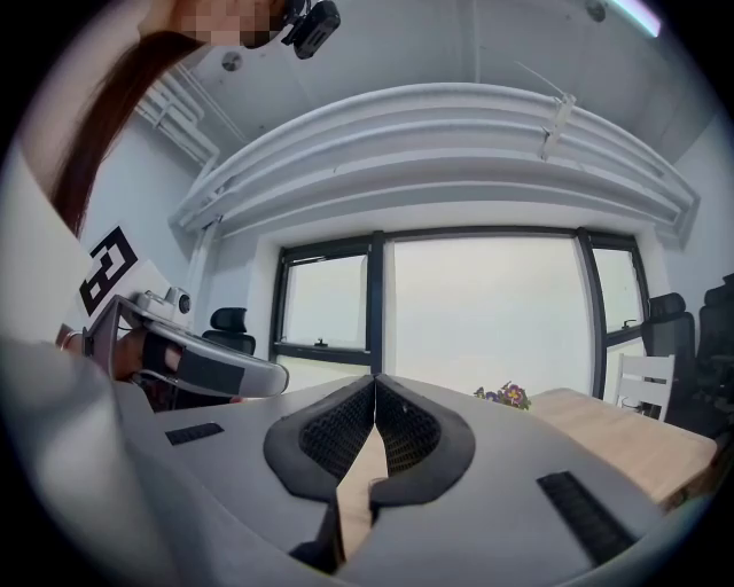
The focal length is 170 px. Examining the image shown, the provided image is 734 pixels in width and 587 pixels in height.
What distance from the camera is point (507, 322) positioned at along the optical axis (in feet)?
3.180

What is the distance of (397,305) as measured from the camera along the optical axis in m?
1.202

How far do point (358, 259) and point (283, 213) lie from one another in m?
0.714

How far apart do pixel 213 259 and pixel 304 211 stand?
1192 mm

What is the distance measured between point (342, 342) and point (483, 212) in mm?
1305

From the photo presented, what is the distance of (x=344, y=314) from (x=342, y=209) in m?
0.740

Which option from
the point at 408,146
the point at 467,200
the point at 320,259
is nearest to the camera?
the point at 408,146

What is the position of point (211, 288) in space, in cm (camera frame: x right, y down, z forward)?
(-159.9, -3.4, 134.6)

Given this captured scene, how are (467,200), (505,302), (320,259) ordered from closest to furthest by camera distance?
1. (467,200)
2. (505,302)
3. (320,259)

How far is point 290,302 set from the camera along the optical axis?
1.415 m

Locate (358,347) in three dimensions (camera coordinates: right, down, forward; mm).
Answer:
(-103, 397, 1183)

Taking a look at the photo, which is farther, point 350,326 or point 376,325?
point 350,326

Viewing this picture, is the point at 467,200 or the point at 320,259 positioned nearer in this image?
the point at 467,200

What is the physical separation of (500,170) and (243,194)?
1.764m

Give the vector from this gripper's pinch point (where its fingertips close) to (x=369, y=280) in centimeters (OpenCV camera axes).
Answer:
(-1.5, -13.2, 107.9)

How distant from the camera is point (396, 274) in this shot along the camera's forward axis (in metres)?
1.245

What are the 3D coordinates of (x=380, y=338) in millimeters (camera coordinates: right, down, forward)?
(45, 299, 1075)

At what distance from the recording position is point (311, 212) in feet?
3.735

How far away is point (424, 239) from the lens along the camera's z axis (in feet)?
4.003

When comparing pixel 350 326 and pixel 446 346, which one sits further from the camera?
pixel 350 326

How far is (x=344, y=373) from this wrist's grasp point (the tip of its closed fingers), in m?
1.195

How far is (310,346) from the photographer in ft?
4.096

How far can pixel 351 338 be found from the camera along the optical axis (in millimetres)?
1214

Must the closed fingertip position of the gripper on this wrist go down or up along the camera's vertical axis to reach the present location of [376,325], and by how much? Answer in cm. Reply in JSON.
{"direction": "down", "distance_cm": 16.1}

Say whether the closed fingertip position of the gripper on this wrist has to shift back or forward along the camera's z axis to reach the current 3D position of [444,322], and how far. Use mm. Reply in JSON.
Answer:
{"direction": "forward", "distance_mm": 985}

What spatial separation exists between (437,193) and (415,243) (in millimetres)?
409

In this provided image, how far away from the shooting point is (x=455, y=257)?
1.151 m
